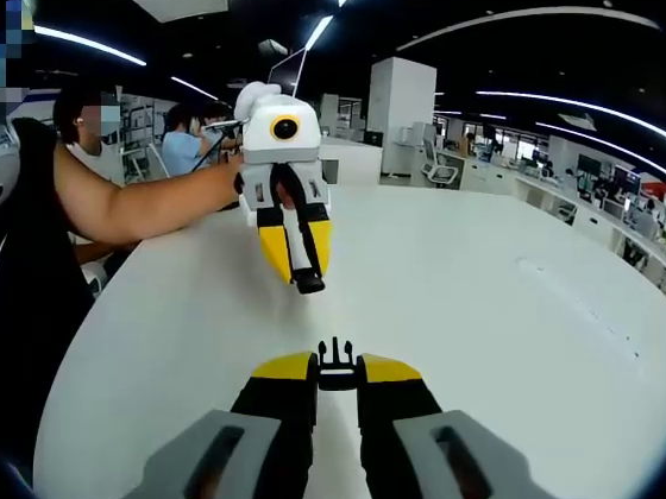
Q: distance between the point at column 482, row 190 and the point at column 412, row 333? Answer in centimeters. Tell me briefly.
It comes to 277.6 cm.
Camera-to-point at column 376, row 70 range? Answer in centimeters. Tell me briefly.
About 415.3 cm from the camera.
I need to know which of the point at column 221, row 175 and the point at column 412, row 333 is farther from the camera. Tell me briefly.
Farther: the point at column 221, row 175
